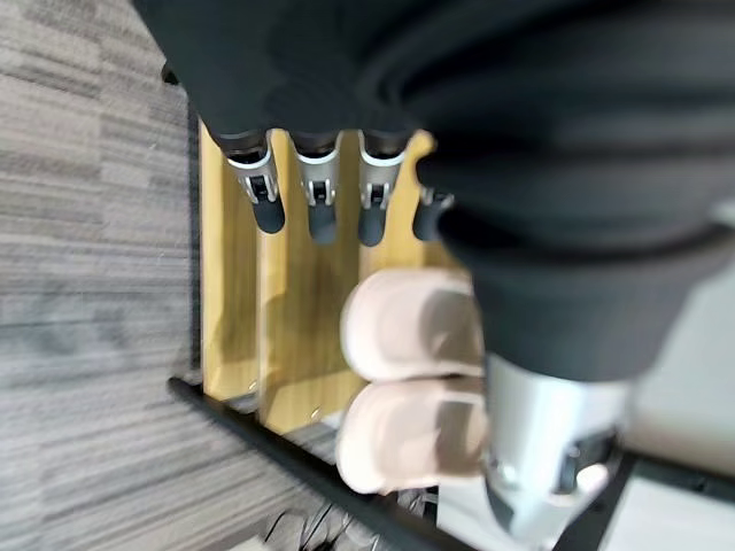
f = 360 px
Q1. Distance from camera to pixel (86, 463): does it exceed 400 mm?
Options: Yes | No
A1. Yes

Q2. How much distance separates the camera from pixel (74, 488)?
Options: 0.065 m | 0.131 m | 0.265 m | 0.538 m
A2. 0.538 m

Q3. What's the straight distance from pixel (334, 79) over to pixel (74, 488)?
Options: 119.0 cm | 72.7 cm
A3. 72.7 cm

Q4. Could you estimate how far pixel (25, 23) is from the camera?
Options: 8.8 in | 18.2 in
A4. 18.2 in

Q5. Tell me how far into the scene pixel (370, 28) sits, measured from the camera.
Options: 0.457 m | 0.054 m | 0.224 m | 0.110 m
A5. 0.054 m

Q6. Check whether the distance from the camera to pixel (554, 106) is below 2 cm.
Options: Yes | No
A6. No

